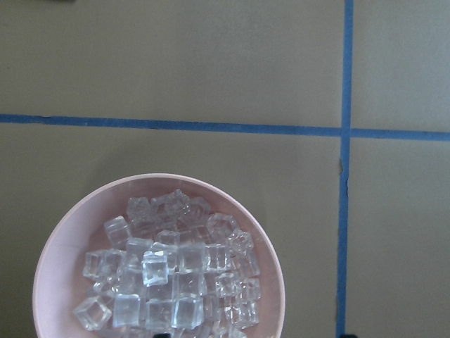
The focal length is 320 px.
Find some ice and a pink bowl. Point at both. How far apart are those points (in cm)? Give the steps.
Ice: at (93, 313), depth ≈ 29.8 cm
Pink bowl: at (60, 286), depth ≈ 28.8 cm
Offset in the image plane ≈ 3.8 cm
Depth offset = 29.8 - 28.8 = 1.0 cm
Distance = √(offset in the image plane² + depth offset²) = √(3.8² + 1.0²) = 3.9 cm
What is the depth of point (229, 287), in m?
0.30
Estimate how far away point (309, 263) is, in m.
0.36
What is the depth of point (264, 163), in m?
0.36
